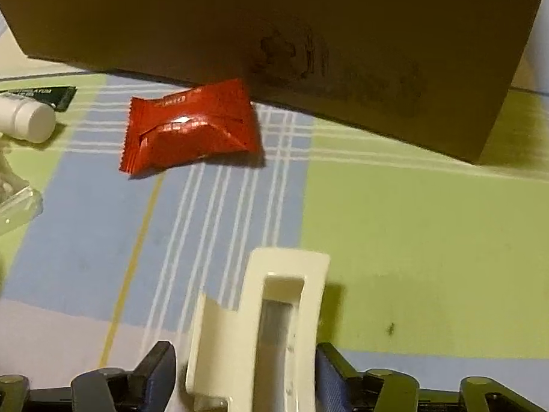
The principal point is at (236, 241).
**What translation vector, in inches, points from the camera to the small white bottle? Axes: x right, y down, z forward.**
(-5.6, -3.2, 9.9)

**Give the red packet's coordinates in the camera frame, in inches, with axes x right, y down, z forward.**
(-1.1, -2.4, 8.9)

